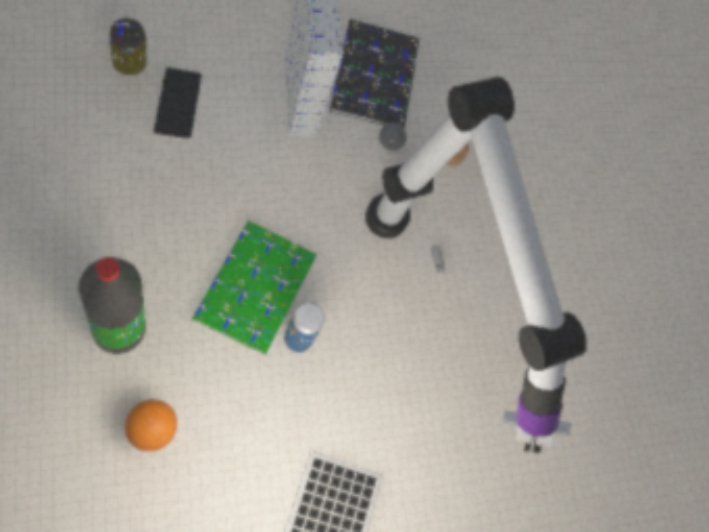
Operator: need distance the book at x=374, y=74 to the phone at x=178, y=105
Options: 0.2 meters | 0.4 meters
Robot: 0.4 meters
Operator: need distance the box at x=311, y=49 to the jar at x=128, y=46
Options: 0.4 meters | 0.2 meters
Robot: 0.4 meters
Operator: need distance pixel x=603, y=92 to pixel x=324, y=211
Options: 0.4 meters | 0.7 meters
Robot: 0.7 meters
